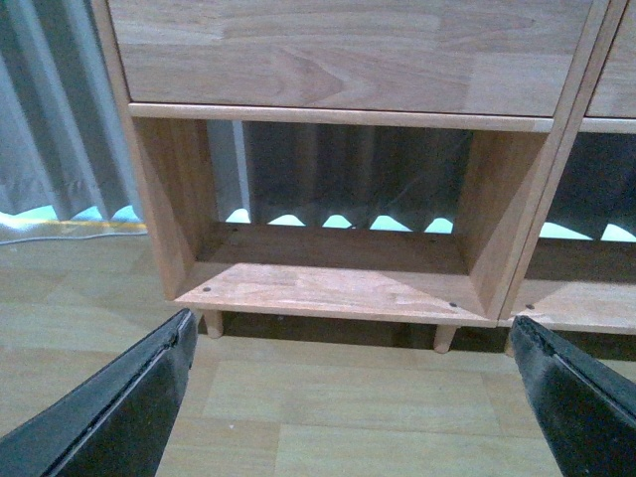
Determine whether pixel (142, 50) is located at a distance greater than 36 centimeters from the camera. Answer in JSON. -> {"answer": true}
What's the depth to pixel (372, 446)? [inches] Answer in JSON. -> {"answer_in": 25.0}
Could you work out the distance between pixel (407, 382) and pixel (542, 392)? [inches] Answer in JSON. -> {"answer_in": 28.5}
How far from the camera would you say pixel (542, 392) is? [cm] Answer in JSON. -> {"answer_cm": 8.9}
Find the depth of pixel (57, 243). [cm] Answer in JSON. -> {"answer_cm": 113.1}
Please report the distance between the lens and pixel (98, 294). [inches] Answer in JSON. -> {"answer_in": 37.5}
